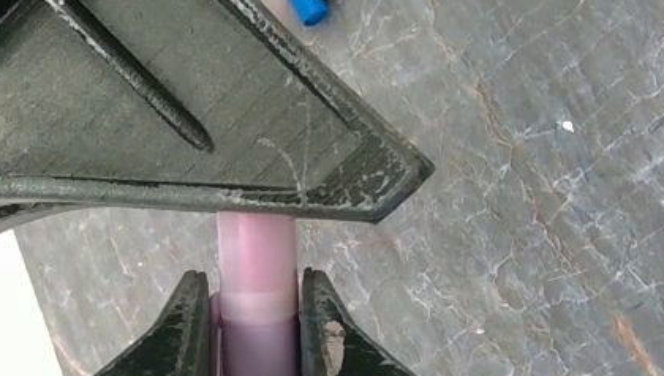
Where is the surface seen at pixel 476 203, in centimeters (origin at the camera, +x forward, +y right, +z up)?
(31.5, 6.4, -0.7)

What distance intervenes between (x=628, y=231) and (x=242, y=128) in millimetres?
205

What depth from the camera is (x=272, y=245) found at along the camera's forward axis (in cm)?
12.4

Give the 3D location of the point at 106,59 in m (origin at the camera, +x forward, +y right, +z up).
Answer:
(0.114, -0.039, 0.022)

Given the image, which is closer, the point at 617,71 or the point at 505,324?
the point at 617,71

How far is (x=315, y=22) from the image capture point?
339 millimetres

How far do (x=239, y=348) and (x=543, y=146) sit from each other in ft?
0.657

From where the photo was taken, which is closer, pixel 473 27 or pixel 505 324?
pixel 473 27

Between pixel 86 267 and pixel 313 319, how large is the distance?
1.622 ft

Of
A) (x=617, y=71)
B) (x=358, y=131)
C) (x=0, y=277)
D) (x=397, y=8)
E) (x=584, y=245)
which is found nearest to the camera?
(x=358, y=131)

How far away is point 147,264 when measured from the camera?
0.497 metres

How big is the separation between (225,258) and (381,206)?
3.1cm

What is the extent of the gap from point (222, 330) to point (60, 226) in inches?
19.45

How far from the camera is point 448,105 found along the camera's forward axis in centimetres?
31.1

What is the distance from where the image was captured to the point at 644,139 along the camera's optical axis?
10.40 inches

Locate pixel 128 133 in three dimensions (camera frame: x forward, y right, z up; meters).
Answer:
(0.120, -0.037, 0.010)

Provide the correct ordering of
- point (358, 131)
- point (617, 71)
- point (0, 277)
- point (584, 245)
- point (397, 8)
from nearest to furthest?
1. point (358, 131)
2. point (617, 71)
3. point (584, 245)
4. point (397, 8)
5. point (0, 277)

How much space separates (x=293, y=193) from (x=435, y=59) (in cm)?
20.7

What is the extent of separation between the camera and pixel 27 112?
0.120m

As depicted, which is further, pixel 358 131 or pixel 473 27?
pixel 473 27

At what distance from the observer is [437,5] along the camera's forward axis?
0.304 m

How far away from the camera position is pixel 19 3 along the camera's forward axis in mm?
120

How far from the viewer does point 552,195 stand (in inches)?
11.46
